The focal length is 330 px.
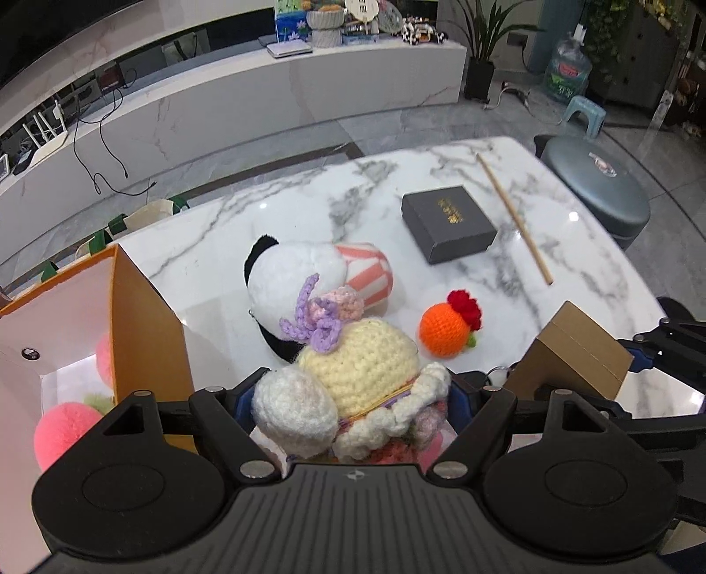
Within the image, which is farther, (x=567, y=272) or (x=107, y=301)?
(x=567, y=272)

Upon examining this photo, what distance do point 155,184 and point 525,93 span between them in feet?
6.437

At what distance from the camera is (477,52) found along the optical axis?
1200mm

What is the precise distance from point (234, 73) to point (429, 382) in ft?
3.932

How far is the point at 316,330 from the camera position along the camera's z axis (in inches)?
4.70

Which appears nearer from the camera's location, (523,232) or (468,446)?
(468,446)

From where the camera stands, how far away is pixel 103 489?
0.043 m

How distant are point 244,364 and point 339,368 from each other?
18.0cm

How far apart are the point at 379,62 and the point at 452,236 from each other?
114.8 centimetres

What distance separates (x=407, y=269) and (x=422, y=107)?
1.306 metres

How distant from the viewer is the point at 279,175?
102.6 centimetres

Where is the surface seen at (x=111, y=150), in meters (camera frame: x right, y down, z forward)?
(-0.892, -0.532, 0.880)

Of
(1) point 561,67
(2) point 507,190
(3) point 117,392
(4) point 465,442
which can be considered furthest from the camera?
(1) point 561,67

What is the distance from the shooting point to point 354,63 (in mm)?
1033

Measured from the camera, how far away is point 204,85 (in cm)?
88.2

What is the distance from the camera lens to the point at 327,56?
0.969 m

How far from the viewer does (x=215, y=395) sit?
95 mm

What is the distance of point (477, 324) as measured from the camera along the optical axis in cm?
24.8

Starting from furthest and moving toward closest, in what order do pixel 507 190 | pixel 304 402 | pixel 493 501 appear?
pixel 507 190, pixel 304 402, pixel 493 501

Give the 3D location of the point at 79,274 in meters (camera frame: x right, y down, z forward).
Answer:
(-0.207, -0.016, 0.184)

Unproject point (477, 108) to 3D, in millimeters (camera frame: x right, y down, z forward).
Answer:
(595, -906, 1334)

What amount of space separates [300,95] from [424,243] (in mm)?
1069

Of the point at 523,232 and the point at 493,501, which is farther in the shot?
the point at 523,232
